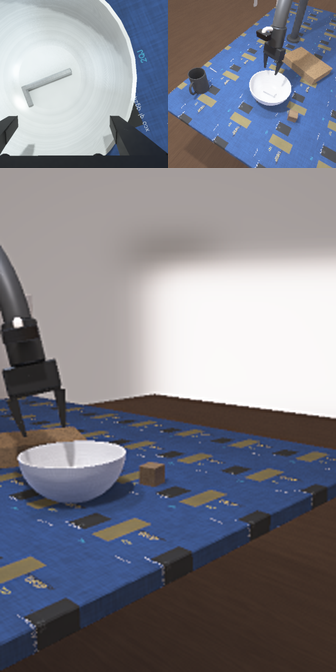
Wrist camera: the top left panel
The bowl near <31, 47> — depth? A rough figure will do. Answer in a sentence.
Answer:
From the viewpoint of this photo, the bowl near <31, 47> is 27 centimetres away.
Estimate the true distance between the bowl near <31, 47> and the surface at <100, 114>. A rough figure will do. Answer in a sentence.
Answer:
The straight-line distance between the bowl near <31, 47> and the surface at <100, 114> is 11 centimetres.
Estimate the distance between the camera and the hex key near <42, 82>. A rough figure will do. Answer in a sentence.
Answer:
The picture puts the hex key near <42, 82> at a depth of 26 centimetres.
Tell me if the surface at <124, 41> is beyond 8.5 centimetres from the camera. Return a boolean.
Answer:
True
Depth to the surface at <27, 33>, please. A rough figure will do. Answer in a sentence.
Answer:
From the viewpoint of this photo, the surface at <27, 33> is 26 centimetres away.
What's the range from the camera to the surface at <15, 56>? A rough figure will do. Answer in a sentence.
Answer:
In this image, the depth of the surface at <15, 56> is roughly 27 centimetres.
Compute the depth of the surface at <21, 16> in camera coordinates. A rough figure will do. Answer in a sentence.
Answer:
The estimated depth of the surface at <21, 16> from the camera is 25 centimetres.
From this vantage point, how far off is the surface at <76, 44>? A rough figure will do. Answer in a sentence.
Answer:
From the lens, the surface at <76, 44> is about 26 centimetres away.
